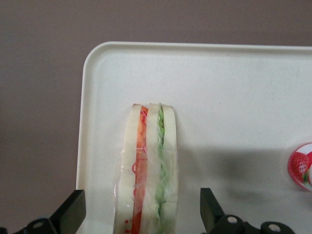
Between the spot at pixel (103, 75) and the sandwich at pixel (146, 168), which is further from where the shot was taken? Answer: The spot at pixel (103, 75) is further.
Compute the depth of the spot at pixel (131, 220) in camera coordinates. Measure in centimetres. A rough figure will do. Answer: It's 14 centimetres away.
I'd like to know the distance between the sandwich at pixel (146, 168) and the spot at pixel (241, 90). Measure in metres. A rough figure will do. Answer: About 0.13 metres, straight-line.
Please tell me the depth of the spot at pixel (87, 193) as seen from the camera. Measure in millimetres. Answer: 239 millimetres from the camera.
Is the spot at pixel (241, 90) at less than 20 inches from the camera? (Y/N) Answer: Y
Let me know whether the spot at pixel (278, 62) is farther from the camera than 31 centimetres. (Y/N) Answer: N
